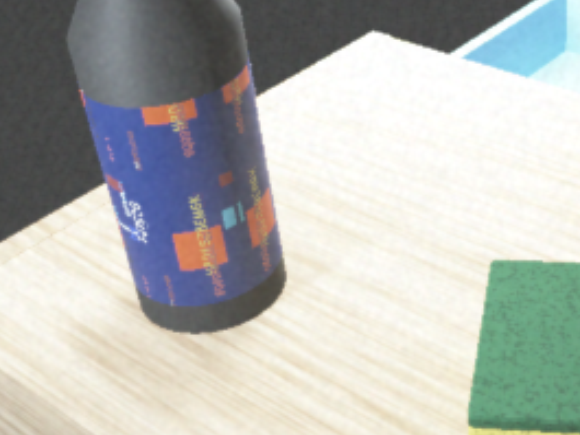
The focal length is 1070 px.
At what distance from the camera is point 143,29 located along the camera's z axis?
381mm

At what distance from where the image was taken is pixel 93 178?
282.9 centimetres

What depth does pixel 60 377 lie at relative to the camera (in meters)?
0.443

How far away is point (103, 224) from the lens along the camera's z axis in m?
0.531

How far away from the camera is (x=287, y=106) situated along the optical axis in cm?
60.5

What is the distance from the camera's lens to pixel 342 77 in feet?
2.052

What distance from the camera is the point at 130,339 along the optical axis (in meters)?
0.456

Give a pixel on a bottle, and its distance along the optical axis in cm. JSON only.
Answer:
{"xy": [174, 114], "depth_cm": 39.4}

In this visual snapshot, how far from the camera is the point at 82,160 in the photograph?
2910mm

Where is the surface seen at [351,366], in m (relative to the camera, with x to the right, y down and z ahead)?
(0.024, 0.058, 0.422)

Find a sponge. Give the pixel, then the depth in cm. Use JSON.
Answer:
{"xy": [557, 379], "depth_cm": 35.0}
